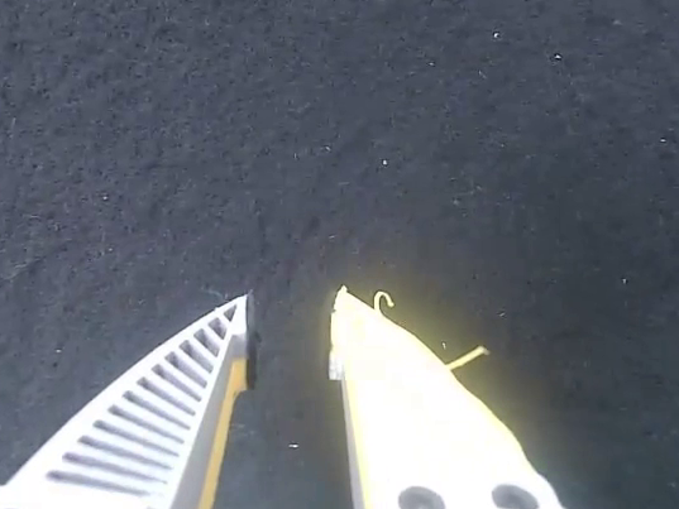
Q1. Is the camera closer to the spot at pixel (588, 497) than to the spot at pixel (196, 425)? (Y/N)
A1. N.

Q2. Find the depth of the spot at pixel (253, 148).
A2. The spot at pixel (253, 148) sits 7.4 inches from the camera.

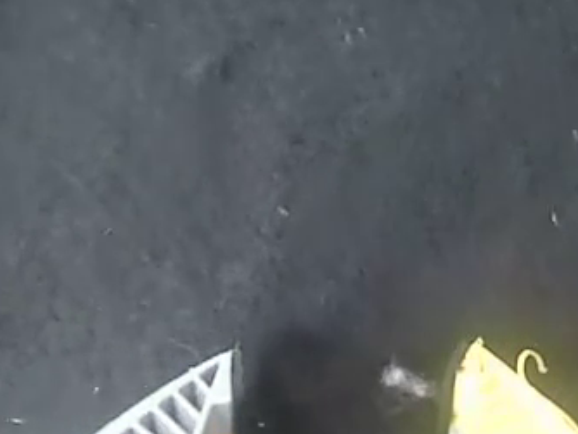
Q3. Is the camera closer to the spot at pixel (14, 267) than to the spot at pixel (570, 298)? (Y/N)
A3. N.

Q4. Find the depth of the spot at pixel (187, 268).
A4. The spot at pixel (187, 268) sits 5.4 inches from the camera.

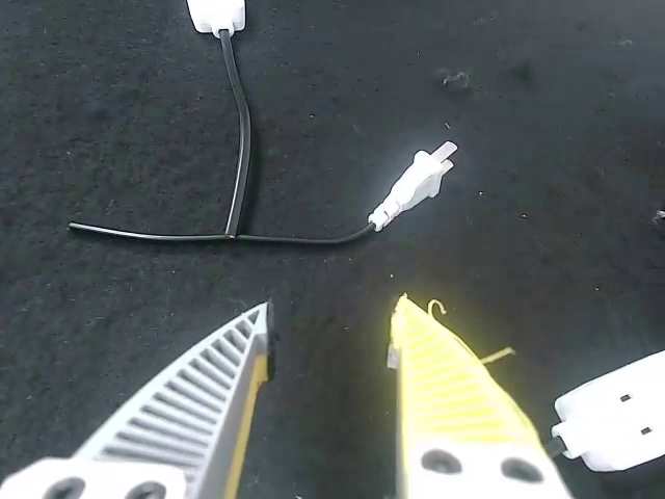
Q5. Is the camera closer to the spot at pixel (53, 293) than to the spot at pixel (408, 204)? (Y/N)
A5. Y.

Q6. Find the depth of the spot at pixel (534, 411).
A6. The spot at pixel (534, 411) sits 7.2 inches from the camera.

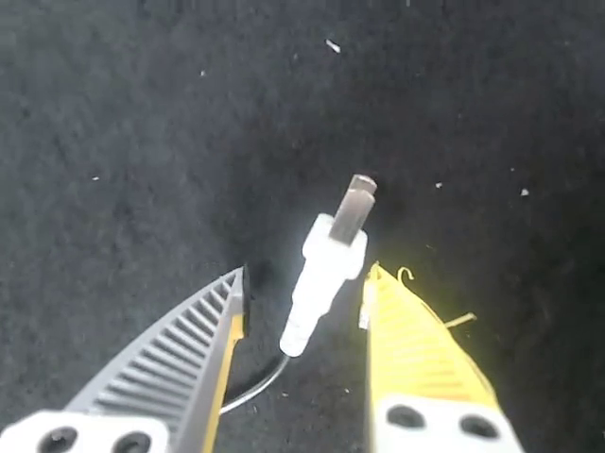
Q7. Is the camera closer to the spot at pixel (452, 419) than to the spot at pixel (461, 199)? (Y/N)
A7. Y.

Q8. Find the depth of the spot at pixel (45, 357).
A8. The spot at pixel (45, 357) sits 5.1 inches from the camera.

